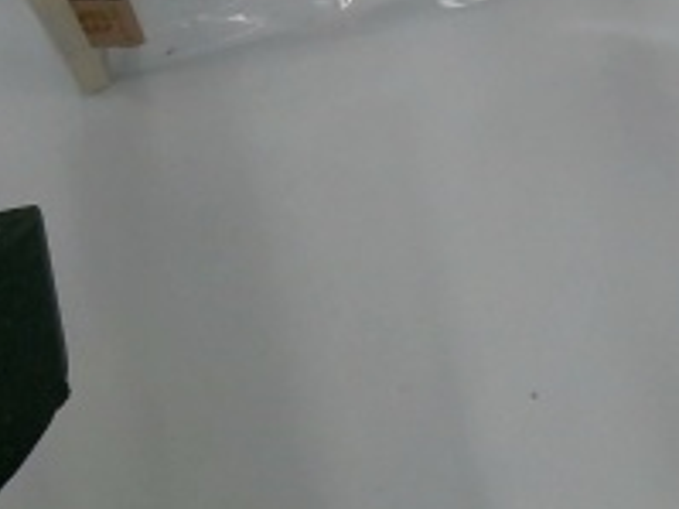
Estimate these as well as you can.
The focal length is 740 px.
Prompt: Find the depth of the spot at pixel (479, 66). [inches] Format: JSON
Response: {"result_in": 10.5}

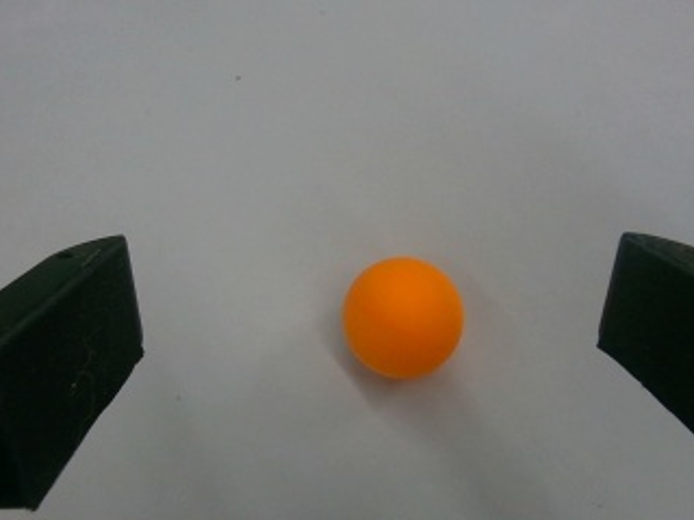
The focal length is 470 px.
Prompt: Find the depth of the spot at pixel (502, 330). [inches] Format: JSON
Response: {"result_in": 6.9}

